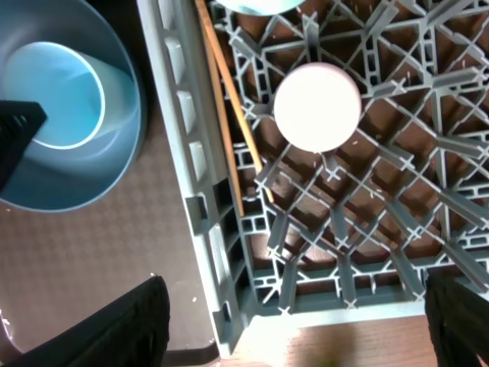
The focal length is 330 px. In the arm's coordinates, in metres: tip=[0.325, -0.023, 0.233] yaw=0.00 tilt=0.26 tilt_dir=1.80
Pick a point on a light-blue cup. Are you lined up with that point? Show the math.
Light-blue cup: at (82, 90)
Spot straight below the gripper: (306, 174)
Gap right in the picture ≈ -0.221 m
Gap up in the picture ≈ 0.082 m
Picture right, in the arm's axes = (cos(yaw), sin(yaw)) = (cos(0.00), sin(0.00)) = (1.000, 0.000)
Picture up, in the arm's axes = (-sin(yaw), cos(yaw)) = (0.000, 1.000)
Move = gap right × picture right + gap up × picture up = -0.221 × (1.000, 0.000) + 0.082 × (0.000, 1.000) = (-0.221, 0.082) m
Target = tip + move = (0.325, -0.023) + (-0.221, 0.082) = (0.104, 0.059) m
Length of the move = √((-0.221)² + 0.082²) = 0.236 m
Lined up (within 0.02 m)? 0.236 ≥ 0.02, so no
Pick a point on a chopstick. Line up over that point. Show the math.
Chopstick: at (206, 20)
Spot straight below the gripper: (306, 174)
Gap right in the picture ≈ -0.087 m
Gap up in the picture ≈ 0.137 m
Picture right, in the arm's axes = (cos(yaw), sin(yaw)) = (cos(0.00), sin(0.00)) = (1.000, 0.000)
Picture up, in the arm's axes = (-sin(yaw), cos(yaw)) = (0.000, 1.000)
Move = gap right × picture right + gap up × picture up = -0.087 × (1.000, 0.000) + 0.137 × (0.000, 1.000) = (-0.087, 0.137) m
Target = tip + move = (0.325, -0.023) + (-0.087, 0.137) = (0.238, 0.114) m
Length of the move = √((-0.087)² + 0.137²) = 0.162 m
Lined up already (within 0.02 m)? 0.162 ≥ 0.02, so no
